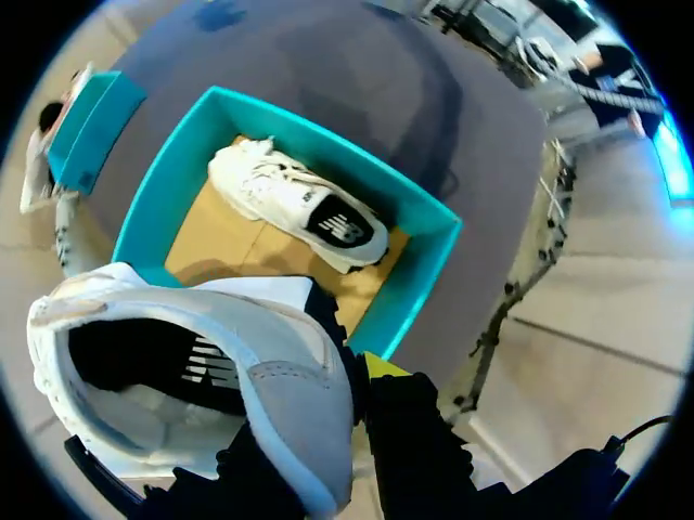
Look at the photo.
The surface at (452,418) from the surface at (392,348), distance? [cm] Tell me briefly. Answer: The real-world distance between the surface at (452,418) and the surface at (392,348) is approximately 155.6 centimetres.
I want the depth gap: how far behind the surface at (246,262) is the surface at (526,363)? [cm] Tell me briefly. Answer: The surface at (526,363) is farther from the camera than the surface at (246,262) by 49.3 centimetres.
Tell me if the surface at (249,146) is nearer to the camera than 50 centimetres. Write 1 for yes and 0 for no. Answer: 1
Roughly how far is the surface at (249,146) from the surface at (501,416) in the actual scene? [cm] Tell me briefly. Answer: The real-world distance between the surface at (249,146) and the surface at (501,416) is approximately 154.0 centimetres.
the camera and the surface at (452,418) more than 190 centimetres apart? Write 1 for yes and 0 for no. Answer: 0
